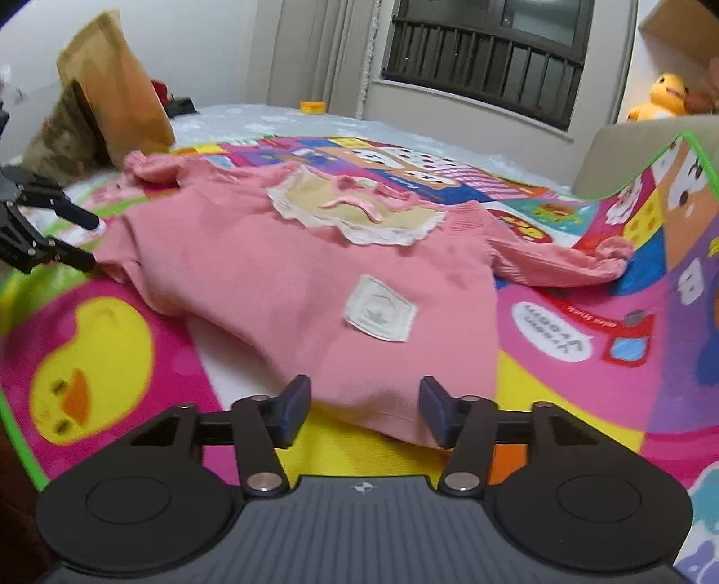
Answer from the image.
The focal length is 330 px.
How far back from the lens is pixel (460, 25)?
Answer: In camera coordinates, pixel (460, 25) has a depth of 5.4 feet.
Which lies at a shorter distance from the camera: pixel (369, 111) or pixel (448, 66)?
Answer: Depth-wise, of pixel (369, 111) and pixel (448, 66), the nearer is pixel (448, 66).
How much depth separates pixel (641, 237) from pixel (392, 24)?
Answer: With pixel (641, 237) set to zero depth, pixel (392, 24) sits at 4.9 feet.
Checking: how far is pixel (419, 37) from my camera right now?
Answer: Pixel (419, 37) appears at a camera distance of 6.1 feet.
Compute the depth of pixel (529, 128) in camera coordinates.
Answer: The camera sees pixel (529, 128) at a depth of 5.8 feet.
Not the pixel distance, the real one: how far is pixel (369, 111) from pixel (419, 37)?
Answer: As the crow flies, pixel (369, 111) to pixel (419, 37) is 2.4 feet.
